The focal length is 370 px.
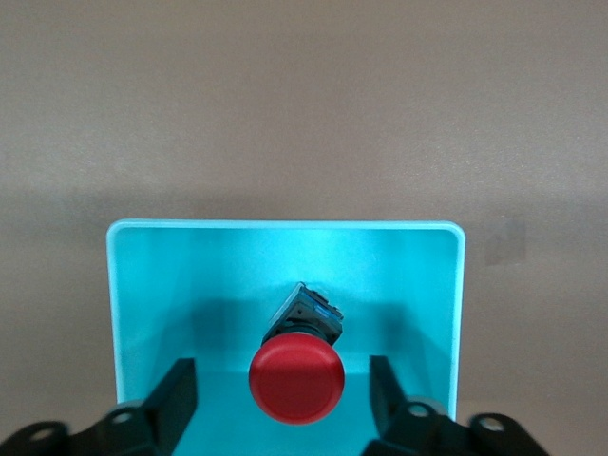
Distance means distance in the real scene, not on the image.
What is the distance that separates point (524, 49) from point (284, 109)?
13.7cm

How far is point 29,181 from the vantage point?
0.722 ft

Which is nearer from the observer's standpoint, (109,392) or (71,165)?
(71,165)

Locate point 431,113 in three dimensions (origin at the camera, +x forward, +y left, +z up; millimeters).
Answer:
(208, -71, 67)

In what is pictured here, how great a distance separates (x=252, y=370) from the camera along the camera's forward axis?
0.502ft

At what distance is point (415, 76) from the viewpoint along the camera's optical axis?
0.206 meters

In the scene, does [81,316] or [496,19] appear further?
[81,316]

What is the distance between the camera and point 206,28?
0.205 meters

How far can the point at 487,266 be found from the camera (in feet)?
0.720

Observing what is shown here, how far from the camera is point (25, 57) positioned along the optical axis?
0.689 feet

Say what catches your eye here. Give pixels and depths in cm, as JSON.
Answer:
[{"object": "cyan tray", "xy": [285, 249], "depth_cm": 22.9}]

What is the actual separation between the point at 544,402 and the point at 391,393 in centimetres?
17.2

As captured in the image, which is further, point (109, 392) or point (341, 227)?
point (109, 392)

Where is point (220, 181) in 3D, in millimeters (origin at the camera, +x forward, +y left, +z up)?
(217, 51, 30)

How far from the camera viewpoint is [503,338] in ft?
0.740

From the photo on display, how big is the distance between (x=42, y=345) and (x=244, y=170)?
0.570 feet

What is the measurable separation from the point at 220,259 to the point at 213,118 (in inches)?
3.35

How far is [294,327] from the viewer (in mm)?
175
